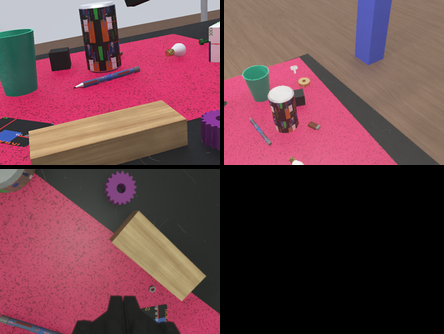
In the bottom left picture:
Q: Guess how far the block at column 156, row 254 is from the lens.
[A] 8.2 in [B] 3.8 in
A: A
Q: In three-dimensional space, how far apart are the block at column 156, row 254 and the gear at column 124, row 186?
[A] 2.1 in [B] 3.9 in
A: B
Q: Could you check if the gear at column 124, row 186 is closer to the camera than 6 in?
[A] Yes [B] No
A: B
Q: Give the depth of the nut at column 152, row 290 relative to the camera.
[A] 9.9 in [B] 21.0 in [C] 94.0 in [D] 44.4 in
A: A
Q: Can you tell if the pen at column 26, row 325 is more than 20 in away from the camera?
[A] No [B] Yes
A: A
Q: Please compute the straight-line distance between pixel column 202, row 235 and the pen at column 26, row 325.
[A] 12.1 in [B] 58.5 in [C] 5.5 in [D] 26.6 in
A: A
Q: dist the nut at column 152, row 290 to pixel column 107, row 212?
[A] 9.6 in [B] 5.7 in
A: B
